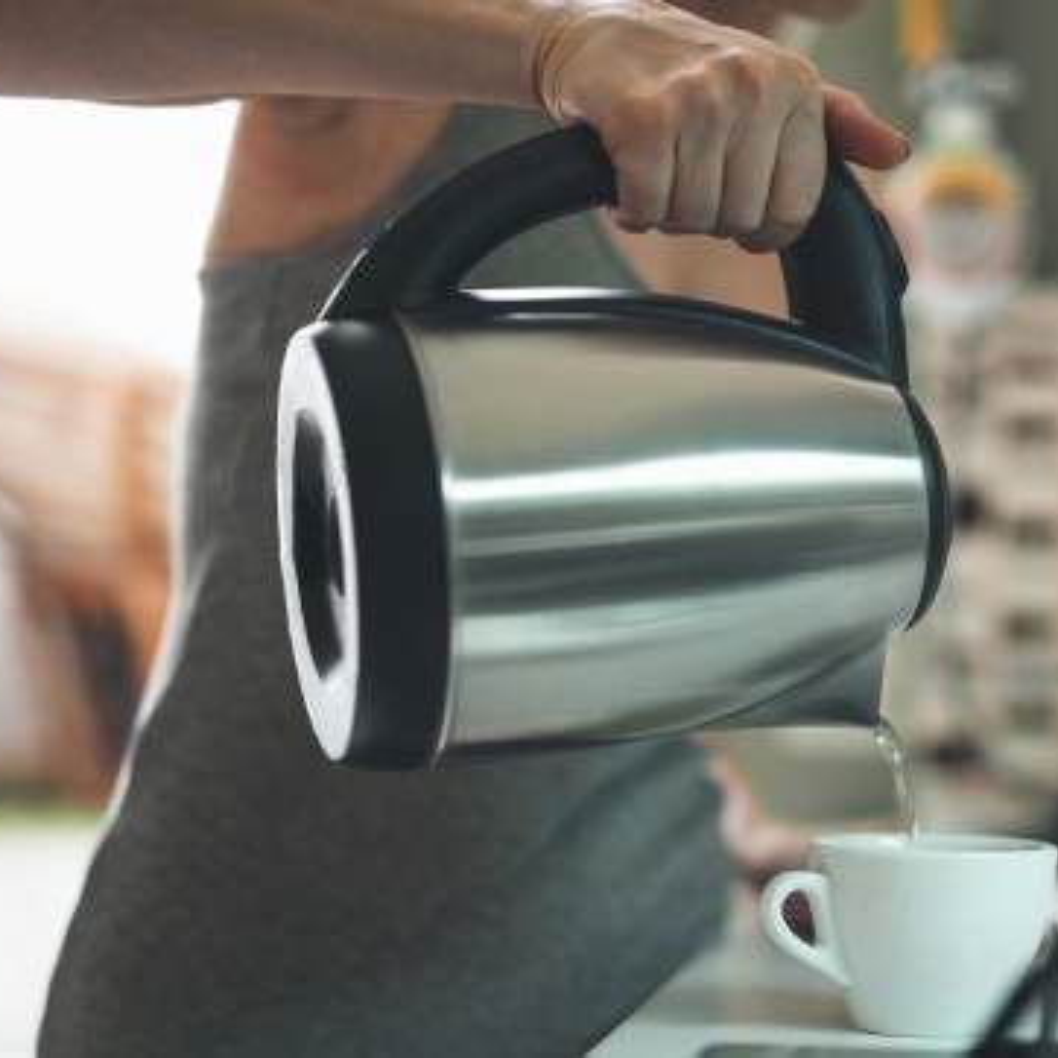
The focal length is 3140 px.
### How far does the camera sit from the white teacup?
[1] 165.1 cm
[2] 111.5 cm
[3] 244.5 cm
[2]

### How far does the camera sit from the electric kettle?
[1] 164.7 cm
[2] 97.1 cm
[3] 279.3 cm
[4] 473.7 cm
[2]

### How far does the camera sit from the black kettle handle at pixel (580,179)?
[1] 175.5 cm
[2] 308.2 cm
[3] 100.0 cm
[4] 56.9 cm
[3]

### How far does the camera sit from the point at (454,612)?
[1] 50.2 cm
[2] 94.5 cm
[2]

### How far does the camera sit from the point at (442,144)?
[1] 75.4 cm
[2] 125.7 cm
[2]

